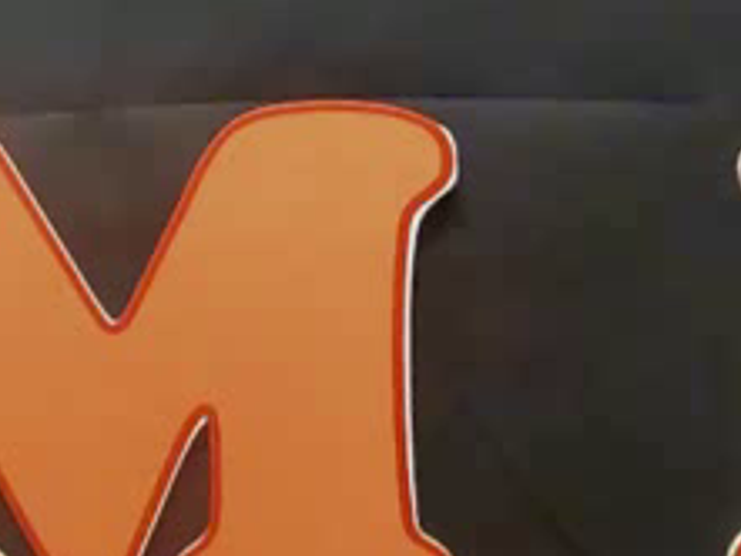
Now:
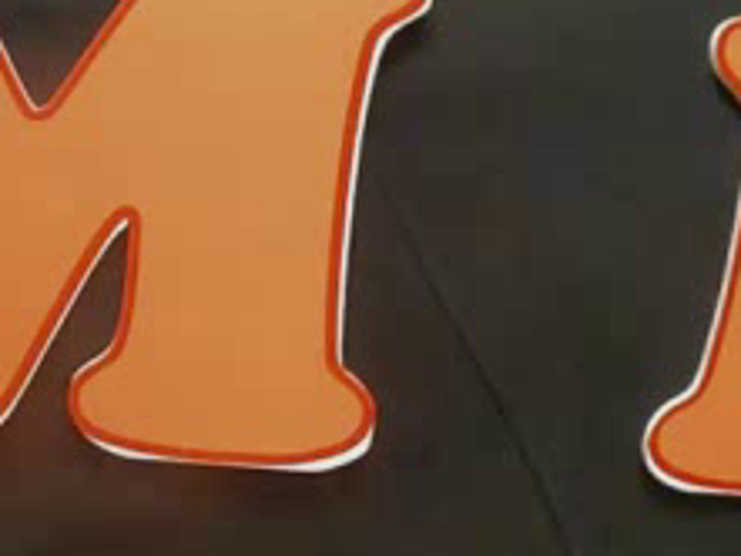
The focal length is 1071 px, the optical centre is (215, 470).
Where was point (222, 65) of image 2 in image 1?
[272, 262]
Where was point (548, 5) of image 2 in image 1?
[570, 155]
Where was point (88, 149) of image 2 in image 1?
[163, 355]
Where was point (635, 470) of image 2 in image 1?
out of view
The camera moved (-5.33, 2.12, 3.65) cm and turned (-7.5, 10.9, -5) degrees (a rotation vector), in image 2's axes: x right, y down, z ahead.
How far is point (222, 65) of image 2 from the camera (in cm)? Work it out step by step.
Match in image 1: (272, 262)
Lens distortion: too large to triangulate
Depth ≈ 41.9 cm
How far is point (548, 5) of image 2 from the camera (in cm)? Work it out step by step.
Match in image 1: (570, 155)
Lens distortion: too large to triangulate
Depth ≈ 40.8 cm
